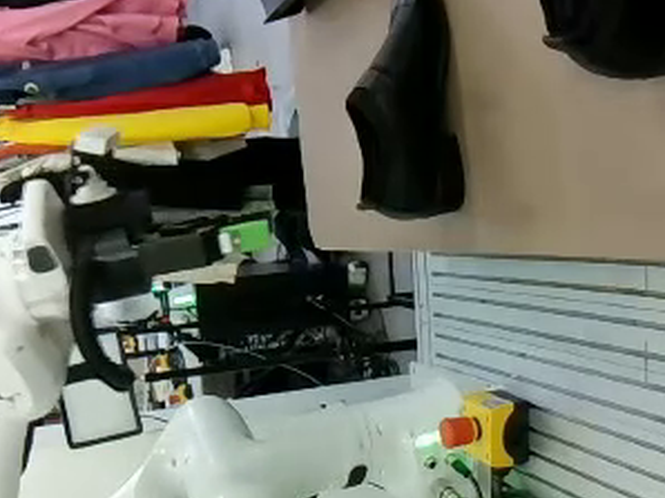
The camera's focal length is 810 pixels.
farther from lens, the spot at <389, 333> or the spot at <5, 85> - the spot at <389, 333>
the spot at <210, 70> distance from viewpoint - 2.26 m
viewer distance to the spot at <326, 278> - 3.57 m
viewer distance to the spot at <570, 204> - 0.63 m
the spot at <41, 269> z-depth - 0.64 m
